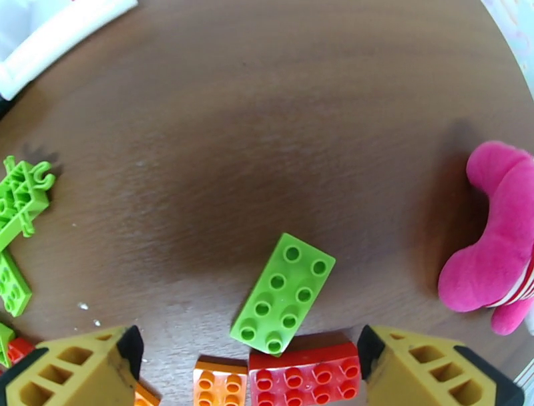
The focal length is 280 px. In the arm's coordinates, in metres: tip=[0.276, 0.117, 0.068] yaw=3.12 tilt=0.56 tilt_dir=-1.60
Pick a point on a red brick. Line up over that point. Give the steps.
Red brick: at (304, 377)
Where the gripper would land: (261, 311)
Gap right in the picture ≈ 0.023 m
Gap up in the picture ≈ -0.041 m
Picture right, in the arm's axes = (cos(yaw), sin(yaw)) = (cos(3.12), sin(3.12)) = (-1.000, 0.022)
Picture up, in the arm's axes = (-sin(yaw), cos(yaw)) = (-0.022, -1.000)
Move = gap right · picture right + gap up · picture up = 0.023 · (-1.000, 0.022) + (-0.041) · (-0.022, -1.000) = (-0.022, 0.042) m
Goal = tip + move = (0.276, 0.117) + (-0.022, 0.042) = (0.254, 0.159) m
Length of the move = √((-0.022)² + 0.042²) = 0.047 m
Lined up before moving (within 0.02 m)? 0.047 ≥ 0.02, so no
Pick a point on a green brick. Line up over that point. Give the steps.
Green brick: at (283, 294)
Where the gripper would land: (261, 311)
Gap right in the picture ≈ 0.011 m
Gap up in the picture ≈ 0.008 m
Picture right, in the arm's axes = (cos(yaw), sin(yaw)) = (cos(3.12), sin(3.12)) = (-1.000, 0.022)
Picture up, in the arm's axes = (-sin(yaw), cos(yaw)) = (-0.022, -1.000)
Move = gap right · picture right + gap up · picture up = 0.011 · (-1.000, 0.022) + 0.008 · (-0.022, -1.000) = (-0.011, -0.008) m
Goal = tip + move = (0.276, 0.117) + (-0.011, -0.008) = (0.265, 0.109) m
Length of the move = √((-0.011)² + (-0.008)²) = 0.014 m
Lined up before moving (within 0.02 m)? 0.014 < 0.02, so yes
